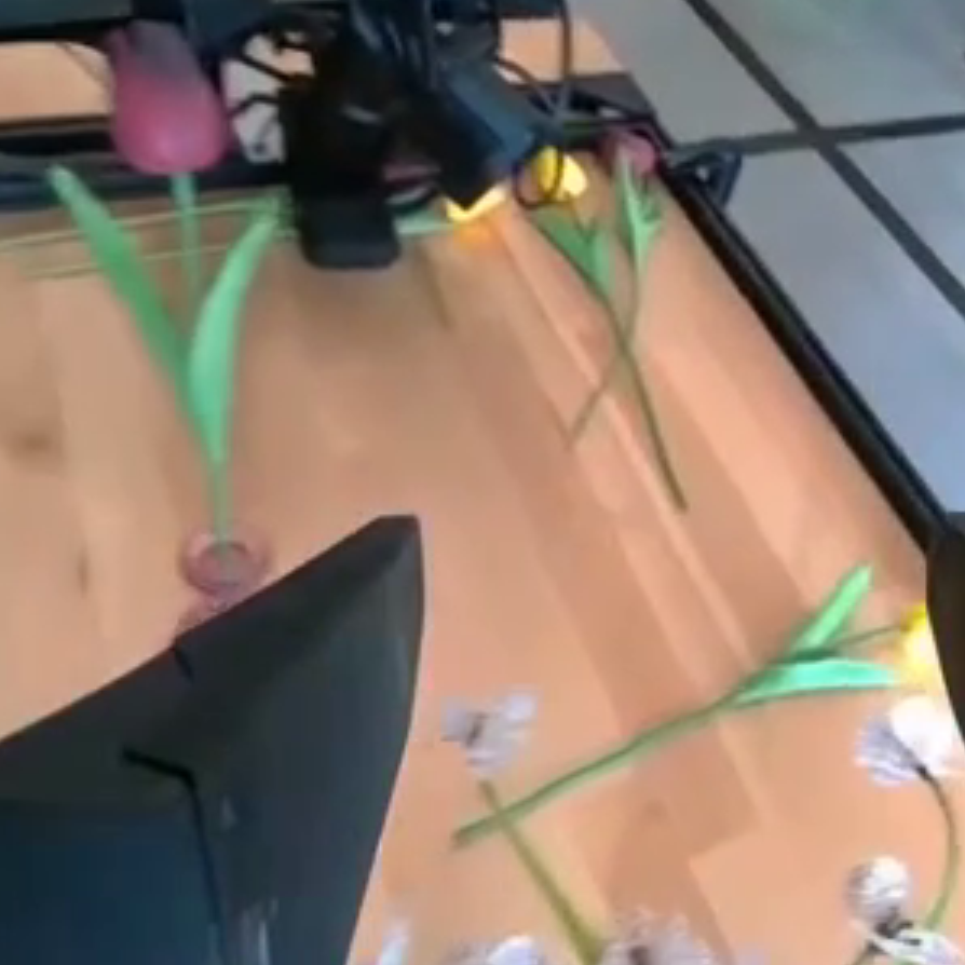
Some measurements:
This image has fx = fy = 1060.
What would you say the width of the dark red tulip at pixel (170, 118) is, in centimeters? 6.8
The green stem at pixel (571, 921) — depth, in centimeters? 49.4
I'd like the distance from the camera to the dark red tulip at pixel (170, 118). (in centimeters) 67.8
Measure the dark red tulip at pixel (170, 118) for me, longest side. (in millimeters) 97
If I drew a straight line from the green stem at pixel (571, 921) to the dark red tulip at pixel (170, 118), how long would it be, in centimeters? 53.3
